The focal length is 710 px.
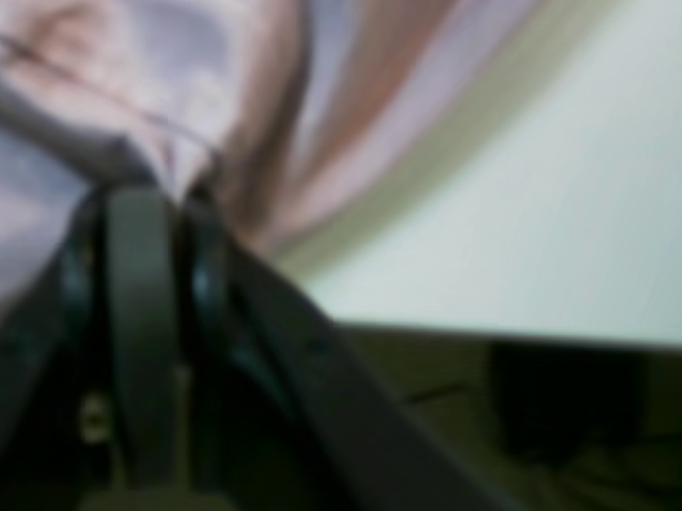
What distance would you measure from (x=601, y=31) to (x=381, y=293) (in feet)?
0.18

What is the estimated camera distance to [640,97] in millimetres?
136

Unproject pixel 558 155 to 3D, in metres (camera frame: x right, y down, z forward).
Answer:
(0.036, -0.017, 0.134)

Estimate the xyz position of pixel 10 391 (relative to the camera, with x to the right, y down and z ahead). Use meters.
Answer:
(-0.035, 0.015, 0.070)

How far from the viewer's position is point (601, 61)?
0.13 metres

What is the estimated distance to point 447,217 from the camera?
0.13m

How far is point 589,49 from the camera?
5.25 inches

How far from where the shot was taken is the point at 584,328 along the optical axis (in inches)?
5.47

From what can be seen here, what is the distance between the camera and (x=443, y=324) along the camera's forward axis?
13.3 cm

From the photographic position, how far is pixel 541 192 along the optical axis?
13.4 cm

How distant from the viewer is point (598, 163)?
0.14m

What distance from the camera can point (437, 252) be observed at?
13.0 cm

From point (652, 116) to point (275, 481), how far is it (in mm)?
94

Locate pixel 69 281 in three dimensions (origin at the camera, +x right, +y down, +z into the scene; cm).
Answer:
(-3.6, 0.3, 8.9)
